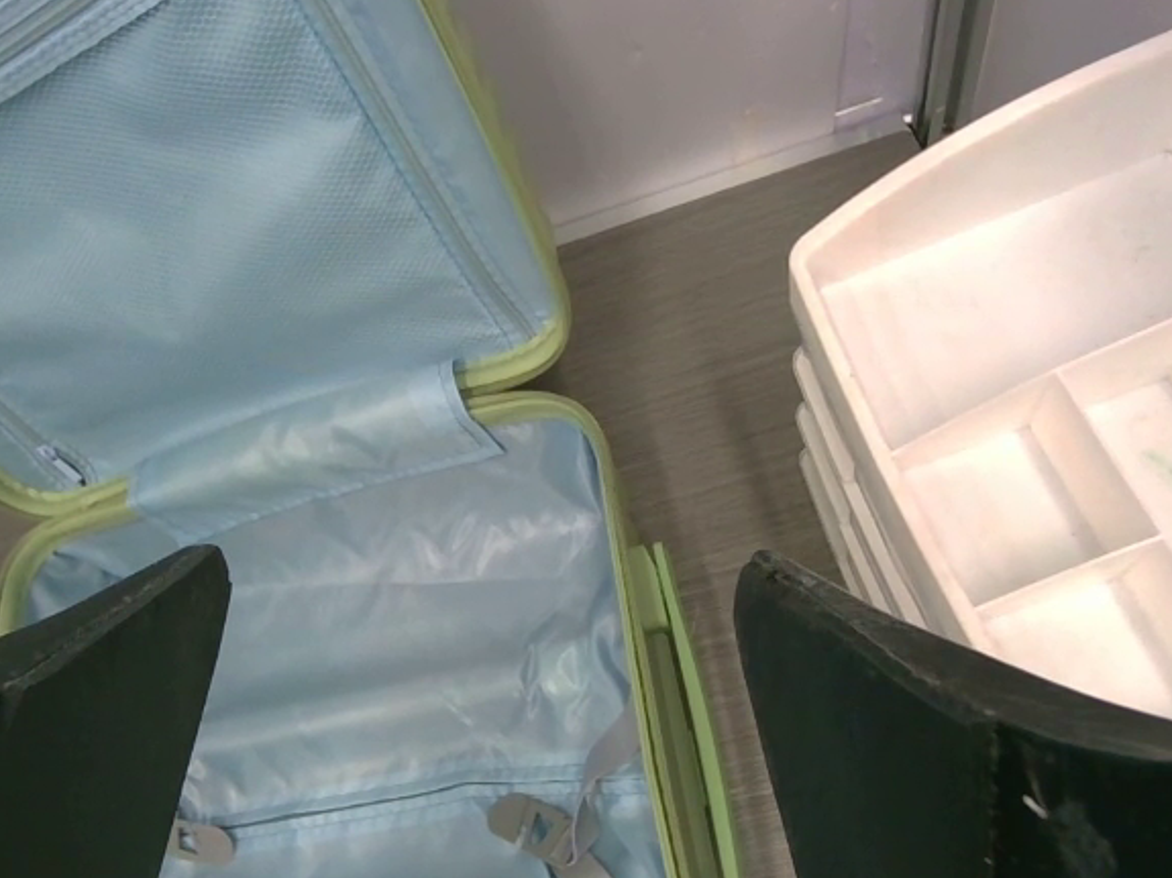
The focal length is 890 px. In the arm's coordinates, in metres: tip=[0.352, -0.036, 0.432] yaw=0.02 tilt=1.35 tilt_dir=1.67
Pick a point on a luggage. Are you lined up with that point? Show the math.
Luggage: at (109, 204)
Where the gripper would land, going straight down: (692, 781)
Error right in the image: about -0.255 m
Error up in the image: about 0.279 m
Image right, in the arm's axes = (cos(yaw), sin(yaw)) = (cos(0.02), sin(0.02)) = (1.000, 0.020)
Image up, in the arm's axes = (-sin(yaw), cos(yaw)) = (-0.020, 1.000)
Move = error right * image right + error up * image up = -0.255 * (1.000, 0.020) + 0.279 * (-0.020, 1.000) = (-0.261, 0.274) m
Target = tip + move = (0.352, -0.036) + (-0.261, 0.274) = (0.091, 0.238) m
Distance to move = sqrt((-0.261)^2 + 0.274^2) = 0.378 m
Lined up (within 0.02 m)? 0.378 >= 0.02, so no
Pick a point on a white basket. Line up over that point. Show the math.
White basket: at (1081, 296)
Where the gripper would land, going straight down: (692, 781)
Error right in the image: about 0.178 m
Error up in the image: about 0.156 m
Image right, in the arm's axes = (cos(yaw), sin(yaw)) = (cos(0.02), sin(0.02)) = (1.000, 0.020)
Image up, in the arm's axes = (-sin(yaw), cos(yaw)) = (-0.020, 1.000)
Move = error right * image right + error up * image up = 0.178 * (1.000, 0.020) + 0.156 * (-0.020, 1.000) = (0.175, 0.160) m
Target = tip + move = (0.352, -0.036) + (0.175, 0.160) = (0.527, 0.124) m
Distance to move = sqrt(0.175^2 + 0.160^2) = 0.237 m
Lined up before the move (within 0.02 m)? 0.237 >= 0.02, so no
